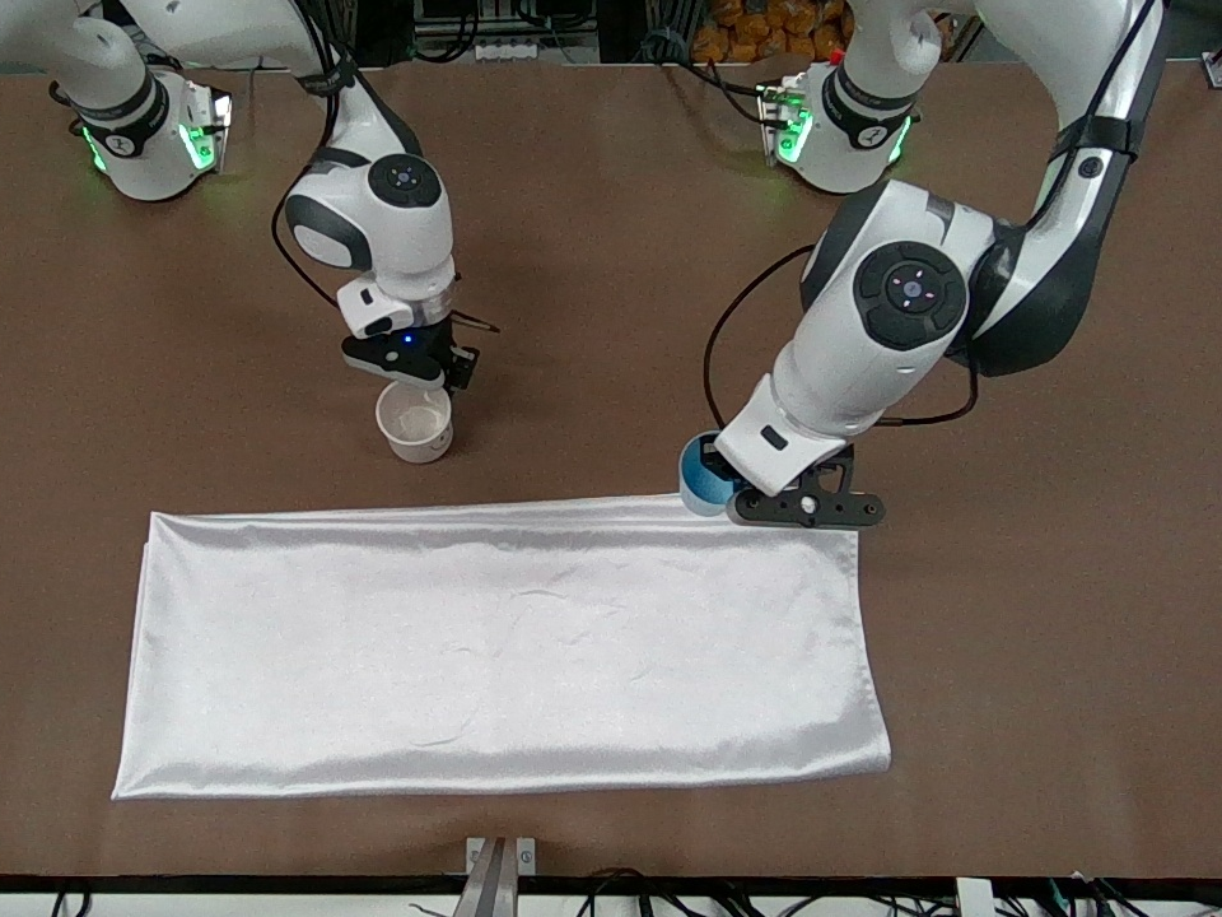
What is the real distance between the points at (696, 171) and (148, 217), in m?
0.836
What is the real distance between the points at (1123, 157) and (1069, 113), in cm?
5.7
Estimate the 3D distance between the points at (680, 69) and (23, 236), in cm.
105.0
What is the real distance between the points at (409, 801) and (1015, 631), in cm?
76.7
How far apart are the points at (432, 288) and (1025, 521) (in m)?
0.817
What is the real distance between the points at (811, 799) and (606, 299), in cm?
69.4
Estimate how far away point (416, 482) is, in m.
1.114
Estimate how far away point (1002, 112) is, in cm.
130.5
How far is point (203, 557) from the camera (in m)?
1.078
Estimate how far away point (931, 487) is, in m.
1.100
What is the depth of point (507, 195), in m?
1.253
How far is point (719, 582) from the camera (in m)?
1.050
